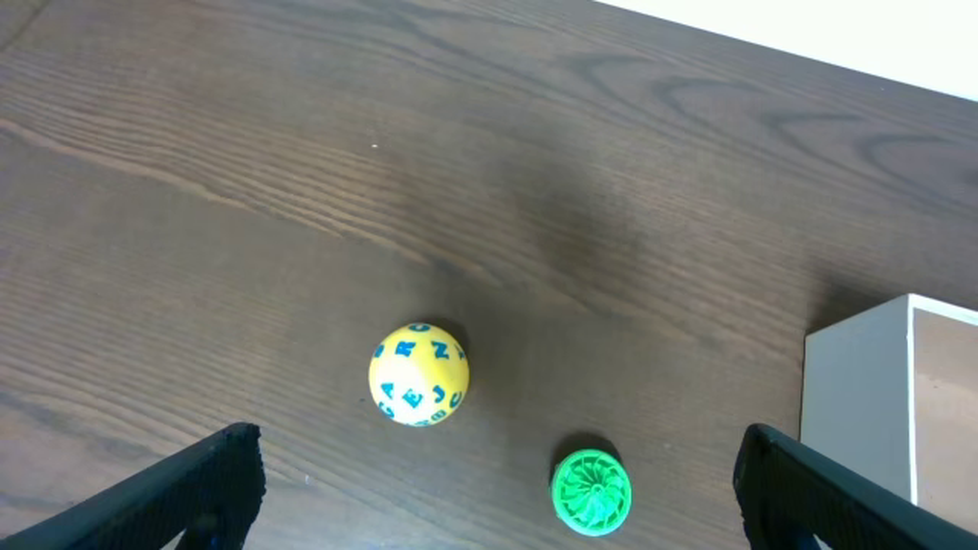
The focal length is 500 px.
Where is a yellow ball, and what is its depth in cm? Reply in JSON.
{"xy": [419, 365], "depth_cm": 30.5}
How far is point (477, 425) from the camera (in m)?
0.35
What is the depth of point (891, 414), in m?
0.28
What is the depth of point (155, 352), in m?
0.36
